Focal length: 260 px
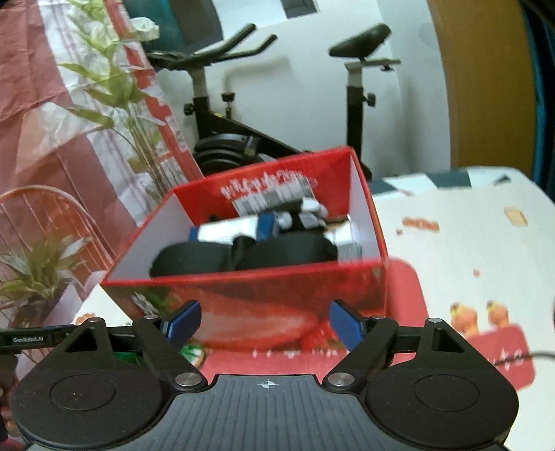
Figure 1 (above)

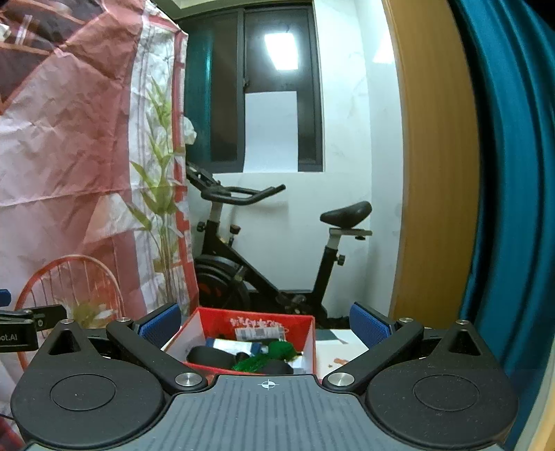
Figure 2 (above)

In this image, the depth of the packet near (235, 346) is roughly 576 millimeters.
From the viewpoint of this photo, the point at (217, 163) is 1614 millimeters away.
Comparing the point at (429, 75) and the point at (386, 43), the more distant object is the point at (386, 43).
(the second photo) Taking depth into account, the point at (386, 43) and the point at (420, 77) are 277 millimeters apart.
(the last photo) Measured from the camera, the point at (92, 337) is 71 millimeters away.
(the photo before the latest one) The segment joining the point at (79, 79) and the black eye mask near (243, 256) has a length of 650 millimeters.
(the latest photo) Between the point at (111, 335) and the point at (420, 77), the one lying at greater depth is the point at (420, 77).
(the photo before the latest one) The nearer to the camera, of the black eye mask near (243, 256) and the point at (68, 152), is the black eye mask near (243, 256).
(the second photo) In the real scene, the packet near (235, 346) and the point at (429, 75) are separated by 1058 millimeters, point to point.
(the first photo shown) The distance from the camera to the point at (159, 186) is 754 millimeters.
